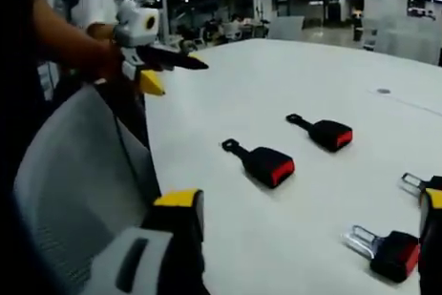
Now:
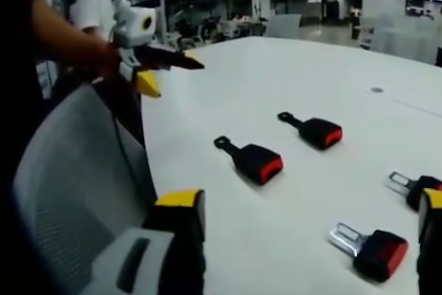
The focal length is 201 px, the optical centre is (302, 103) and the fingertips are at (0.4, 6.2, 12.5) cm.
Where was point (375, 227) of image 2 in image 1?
[391, 229]
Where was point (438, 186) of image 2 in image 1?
out of view
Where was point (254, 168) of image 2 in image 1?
[265, 171]
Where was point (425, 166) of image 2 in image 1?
[433, 166]
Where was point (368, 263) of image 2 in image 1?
[385, 264]
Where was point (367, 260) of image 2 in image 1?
[383, 262]
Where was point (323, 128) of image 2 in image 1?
[333, 130]
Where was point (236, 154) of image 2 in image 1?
[245, 157]
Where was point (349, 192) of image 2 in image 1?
[362, 194]
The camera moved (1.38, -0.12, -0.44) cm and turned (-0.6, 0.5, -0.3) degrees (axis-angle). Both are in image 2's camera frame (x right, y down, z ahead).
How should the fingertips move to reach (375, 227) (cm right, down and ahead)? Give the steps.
In image 1: (391, 229)
Lens distortion: too large to triangulate
Estimated depth ≈ 20.0 cm
Right of the camera ≈ 8.9 cm
Down from the camera ≈ 15.1 cm
From the fingertips = (right, down, depth) - fingertips = (8.9, 15.1, 20.0) - (0.4, 6.2, 12.5) = (8.5, 8.9, 7.5) cm
Between the fingers? no
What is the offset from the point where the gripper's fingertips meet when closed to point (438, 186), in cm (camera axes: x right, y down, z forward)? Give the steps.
In image 1: out of view, so can't triangulate
Estimated depth ≈ 20.6 cm
Right of the camera ≈ 18.1 cm
Down from the camera ≈ 11.0 cm
From the fingertips = (right, down, depth) - fingertips = (18.1, 11.0, 20.6) - (0.4, 6.2, 12.5) = (17.7, 4.8, 8.1) cm
Between the fingers? no
